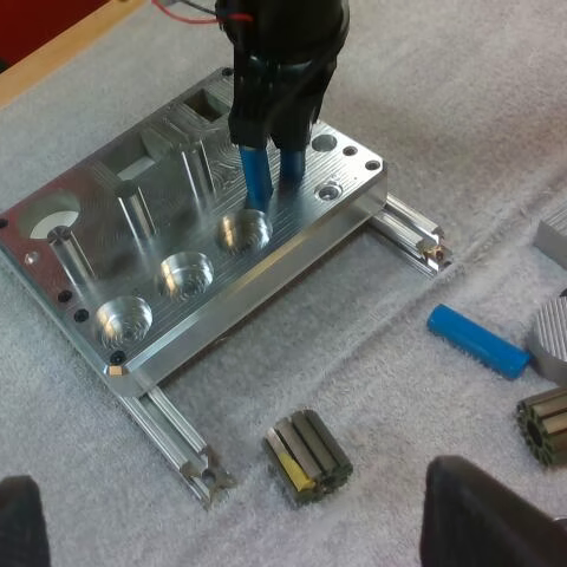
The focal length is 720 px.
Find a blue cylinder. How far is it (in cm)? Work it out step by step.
Location: (500, 354)
Endpoints: (431, 315), (523, 368)
Span in pixels = sqrt((523 - 431)^2 + (368 - 315)^2) = 106 px
True span ≈ 6.2 cm
Distance from the camera = focal length * true span / span in pixels = 720 * 6.2 / 106 = 42.1 cm
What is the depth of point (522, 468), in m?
0.412
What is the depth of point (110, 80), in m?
0.680
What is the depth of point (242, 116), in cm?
37.7
